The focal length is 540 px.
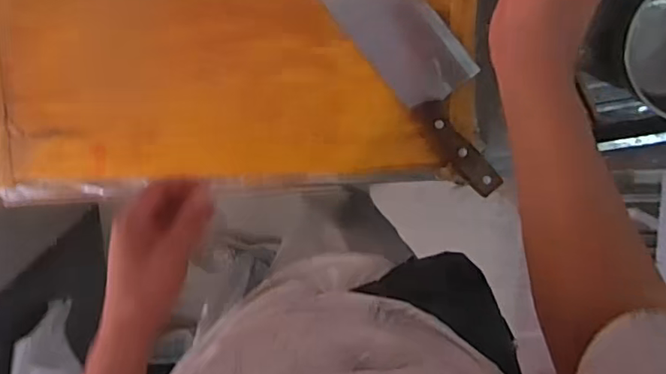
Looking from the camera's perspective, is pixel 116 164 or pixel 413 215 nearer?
pixel 116 164

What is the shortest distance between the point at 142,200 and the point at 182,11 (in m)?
0.25

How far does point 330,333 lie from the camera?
47.2 cm

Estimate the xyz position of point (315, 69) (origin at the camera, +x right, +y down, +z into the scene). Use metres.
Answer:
(-0.022, -0.137, 0.614)

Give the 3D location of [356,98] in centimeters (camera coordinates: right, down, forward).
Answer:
(2.5, -10.4, 62.1)

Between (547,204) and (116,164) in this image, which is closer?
(547,204)

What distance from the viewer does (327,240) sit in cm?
70.8

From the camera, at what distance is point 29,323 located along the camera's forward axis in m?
1.03

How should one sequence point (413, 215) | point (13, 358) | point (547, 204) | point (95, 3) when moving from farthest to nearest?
point (413, 215), point (13, 358), point (95, 3), point (547, 204)

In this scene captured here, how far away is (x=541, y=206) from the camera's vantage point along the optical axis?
0.46 m

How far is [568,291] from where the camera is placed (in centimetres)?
46.5

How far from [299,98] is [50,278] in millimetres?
830

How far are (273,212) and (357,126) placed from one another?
3.100ft

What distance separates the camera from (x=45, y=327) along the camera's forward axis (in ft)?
3.37

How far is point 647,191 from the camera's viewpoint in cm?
119.0

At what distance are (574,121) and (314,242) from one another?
39.4 centimetres

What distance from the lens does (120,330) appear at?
0.44 metres

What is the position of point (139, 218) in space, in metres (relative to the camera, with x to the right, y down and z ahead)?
(-0.172, 0.027, 0.462)

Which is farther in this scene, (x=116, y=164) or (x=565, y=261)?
(x=116, y=164)

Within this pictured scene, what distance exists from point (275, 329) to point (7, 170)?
0.39 m

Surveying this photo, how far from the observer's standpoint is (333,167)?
64.3cm

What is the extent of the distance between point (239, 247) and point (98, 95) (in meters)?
0.98

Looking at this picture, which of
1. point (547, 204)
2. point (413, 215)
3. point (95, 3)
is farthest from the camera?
point (413, 215)
